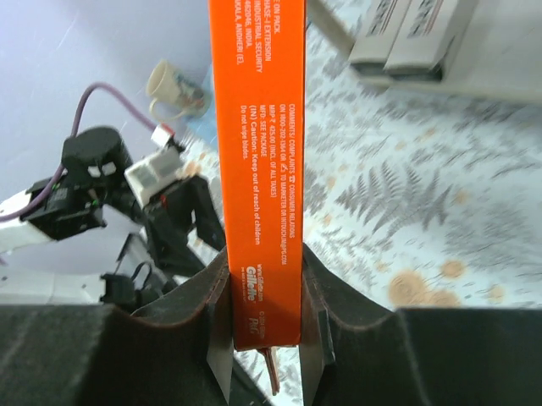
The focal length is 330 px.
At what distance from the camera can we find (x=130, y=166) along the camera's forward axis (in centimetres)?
41.8

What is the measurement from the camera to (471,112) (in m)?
0.390

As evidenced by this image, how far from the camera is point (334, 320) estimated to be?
64 millimetres

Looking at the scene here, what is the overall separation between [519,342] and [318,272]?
0.074 metres

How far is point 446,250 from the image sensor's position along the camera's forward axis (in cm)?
36.5

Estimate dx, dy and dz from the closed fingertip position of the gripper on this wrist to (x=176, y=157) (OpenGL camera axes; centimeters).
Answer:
(-10.1, 7.2, -20.9)

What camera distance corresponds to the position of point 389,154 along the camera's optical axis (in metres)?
0.450

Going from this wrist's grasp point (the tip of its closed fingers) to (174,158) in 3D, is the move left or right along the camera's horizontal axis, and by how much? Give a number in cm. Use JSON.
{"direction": "left", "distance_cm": 10.2}

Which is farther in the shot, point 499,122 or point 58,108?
point 58,108

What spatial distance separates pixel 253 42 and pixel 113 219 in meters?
0.962

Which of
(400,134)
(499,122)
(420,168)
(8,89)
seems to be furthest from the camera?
(8,89)

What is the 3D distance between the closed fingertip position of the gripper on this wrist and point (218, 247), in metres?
0.310

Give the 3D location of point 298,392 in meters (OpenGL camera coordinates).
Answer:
(0.036, -0.249, -0.443)

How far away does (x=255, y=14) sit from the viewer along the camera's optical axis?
0.078 metres

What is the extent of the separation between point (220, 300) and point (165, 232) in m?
0.324

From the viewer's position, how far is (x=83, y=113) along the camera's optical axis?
2.616 feet

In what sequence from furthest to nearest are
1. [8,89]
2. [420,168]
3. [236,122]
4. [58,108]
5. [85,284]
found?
[58,108]
[8,89]
[85,284]
[420,168]
[236,122]

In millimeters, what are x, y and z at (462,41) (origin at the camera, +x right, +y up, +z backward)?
(204, 176, -350)

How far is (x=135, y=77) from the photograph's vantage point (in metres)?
0.836

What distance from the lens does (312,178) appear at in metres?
0.538

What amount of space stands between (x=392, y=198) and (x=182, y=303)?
1.288 feet

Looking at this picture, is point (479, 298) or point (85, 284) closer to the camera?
point (479, 298)

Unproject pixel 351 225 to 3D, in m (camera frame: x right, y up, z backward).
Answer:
(0.110, -0.026, -0.461)

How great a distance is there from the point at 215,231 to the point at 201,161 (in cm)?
40.7

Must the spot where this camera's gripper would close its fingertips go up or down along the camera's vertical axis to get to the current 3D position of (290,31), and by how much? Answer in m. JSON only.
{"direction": "up", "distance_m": 0.061}

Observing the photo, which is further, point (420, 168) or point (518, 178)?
point (420, 168)

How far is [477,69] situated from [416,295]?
0.811ft
